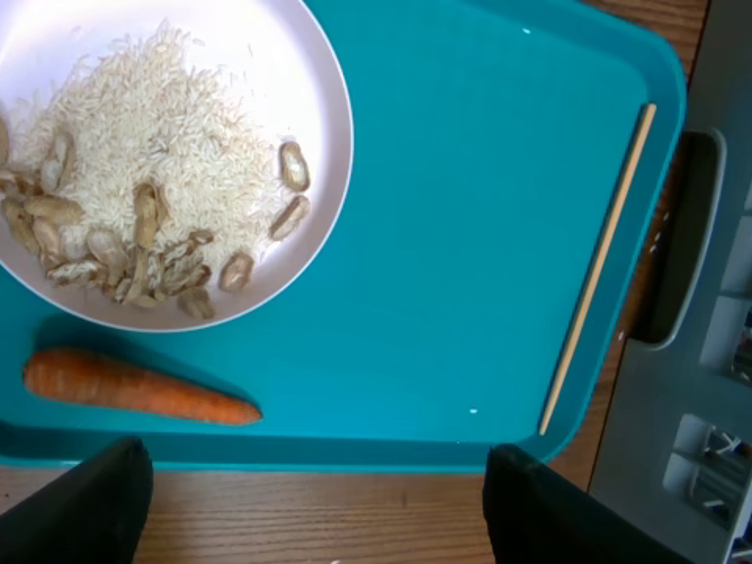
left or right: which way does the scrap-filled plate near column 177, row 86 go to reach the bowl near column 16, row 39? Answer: Left.
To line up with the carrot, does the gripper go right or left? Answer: Left.
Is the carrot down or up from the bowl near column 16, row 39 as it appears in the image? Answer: Down.
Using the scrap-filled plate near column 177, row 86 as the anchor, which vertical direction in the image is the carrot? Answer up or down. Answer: Down.
